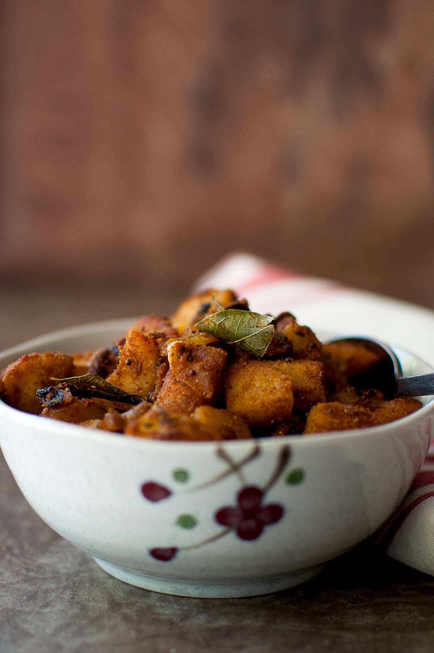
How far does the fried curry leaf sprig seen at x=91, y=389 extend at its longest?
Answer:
Roughly 1.4 inches.
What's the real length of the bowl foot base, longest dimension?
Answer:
Roughly 2.8 inches.
